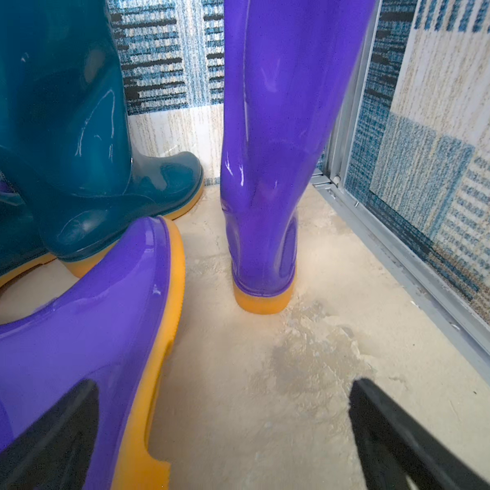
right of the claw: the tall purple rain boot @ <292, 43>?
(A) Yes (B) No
(A)

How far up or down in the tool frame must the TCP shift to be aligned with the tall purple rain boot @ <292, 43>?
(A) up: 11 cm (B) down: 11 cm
(A)

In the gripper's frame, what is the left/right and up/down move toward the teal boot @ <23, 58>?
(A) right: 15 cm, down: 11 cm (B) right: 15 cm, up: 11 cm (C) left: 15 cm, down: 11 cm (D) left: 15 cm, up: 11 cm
(D)

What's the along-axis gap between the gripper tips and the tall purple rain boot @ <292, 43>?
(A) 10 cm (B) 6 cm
(A)

